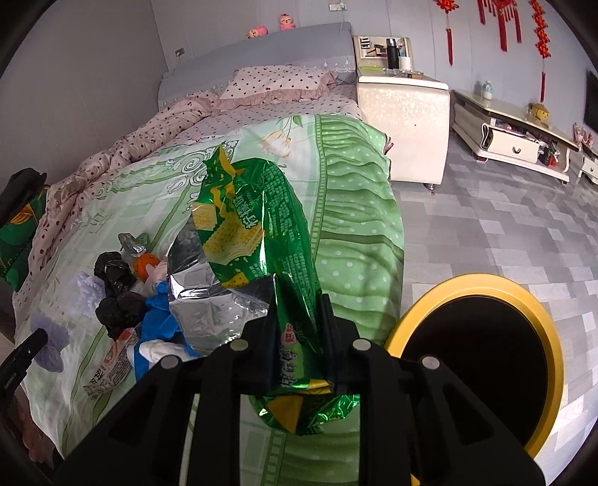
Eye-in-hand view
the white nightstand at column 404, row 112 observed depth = 87.7 centimetres
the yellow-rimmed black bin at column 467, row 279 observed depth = 21.7 centimetres
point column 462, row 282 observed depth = 21.7 centimetres
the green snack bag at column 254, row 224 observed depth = 11.2 centimetres
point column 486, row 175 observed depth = 117.8 centimetres
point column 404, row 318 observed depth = 20.0 centimetres
